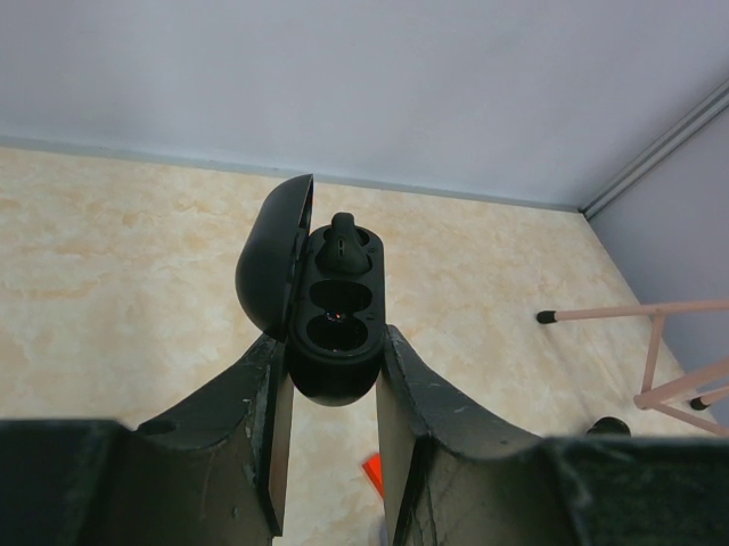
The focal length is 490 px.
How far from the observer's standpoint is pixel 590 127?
0.843 m

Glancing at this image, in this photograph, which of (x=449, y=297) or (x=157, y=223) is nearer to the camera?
(x=157, y=223)

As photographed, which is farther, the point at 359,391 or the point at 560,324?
the point at 560,324

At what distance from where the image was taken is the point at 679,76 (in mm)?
801

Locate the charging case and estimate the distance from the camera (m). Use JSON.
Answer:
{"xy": [334, 381], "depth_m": 0.113}

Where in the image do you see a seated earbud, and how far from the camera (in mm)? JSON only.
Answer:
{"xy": [344, 243], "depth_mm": 136}

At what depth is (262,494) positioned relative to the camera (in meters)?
0.080

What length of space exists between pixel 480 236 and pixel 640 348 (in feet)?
1.057

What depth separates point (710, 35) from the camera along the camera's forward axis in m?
0.747

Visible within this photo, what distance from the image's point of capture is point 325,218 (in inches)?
26.06

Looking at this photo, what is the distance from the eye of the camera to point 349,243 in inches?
5.40

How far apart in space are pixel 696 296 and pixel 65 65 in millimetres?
989

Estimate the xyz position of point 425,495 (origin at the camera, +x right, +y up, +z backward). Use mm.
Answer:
(7, -27, -61)

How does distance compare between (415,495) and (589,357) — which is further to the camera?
(589,357)

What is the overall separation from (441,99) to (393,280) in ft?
0.866

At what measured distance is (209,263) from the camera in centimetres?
53.8

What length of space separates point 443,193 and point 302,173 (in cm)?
26.2

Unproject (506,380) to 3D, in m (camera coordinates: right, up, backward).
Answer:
(0.181, -0.139, -0.646)

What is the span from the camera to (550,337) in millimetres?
737
